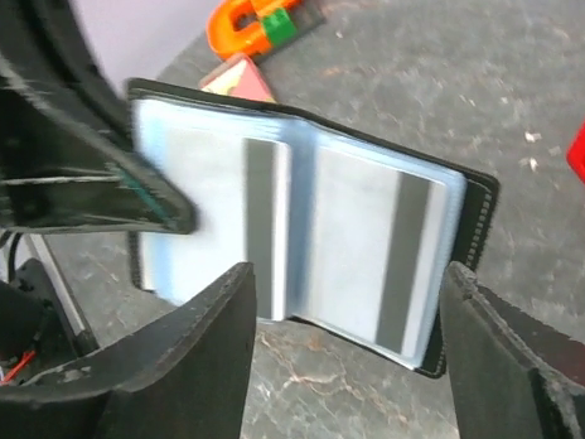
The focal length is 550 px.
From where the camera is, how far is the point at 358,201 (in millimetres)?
218

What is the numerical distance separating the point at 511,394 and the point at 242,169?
0.516 ft

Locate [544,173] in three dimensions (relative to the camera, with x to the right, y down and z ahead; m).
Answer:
(0.173, -0.032, 0.357)

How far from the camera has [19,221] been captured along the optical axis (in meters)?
0.25

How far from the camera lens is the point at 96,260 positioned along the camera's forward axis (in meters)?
0.57

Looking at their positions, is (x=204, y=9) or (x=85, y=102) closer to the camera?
(x=85, y=102)

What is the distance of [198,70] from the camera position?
0.68m

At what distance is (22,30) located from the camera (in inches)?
8.89

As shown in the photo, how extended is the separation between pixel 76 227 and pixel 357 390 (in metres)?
0.20

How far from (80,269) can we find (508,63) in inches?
17.77

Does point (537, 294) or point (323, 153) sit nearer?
point (323, 153)

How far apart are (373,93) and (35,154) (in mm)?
319

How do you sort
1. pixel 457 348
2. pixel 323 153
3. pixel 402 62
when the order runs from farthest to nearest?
1. pixel 402 62
2. pixel 323 153
3. pixel 457 348

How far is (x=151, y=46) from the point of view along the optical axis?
784 millimetres

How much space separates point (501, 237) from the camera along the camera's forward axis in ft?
1.14

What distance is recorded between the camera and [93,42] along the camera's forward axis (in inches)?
29.26

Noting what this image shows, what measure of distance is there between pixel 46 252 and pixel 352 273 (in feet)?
1.58

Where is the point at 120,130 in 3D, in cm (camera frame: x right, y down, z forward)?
(-7.2, -3.8, 23.9)

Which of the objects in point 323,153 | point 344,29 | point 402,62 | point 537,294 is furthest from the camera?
point 344,29

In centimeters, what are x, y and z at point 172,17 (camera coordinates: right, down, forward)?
(-16.5, -28.3, 77.9)

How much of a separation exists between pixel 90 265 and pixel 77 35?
360mm

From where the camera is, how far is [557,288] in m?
0.31

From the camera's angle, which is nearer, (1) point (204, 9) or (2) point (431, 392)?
(2) point (431, 392)
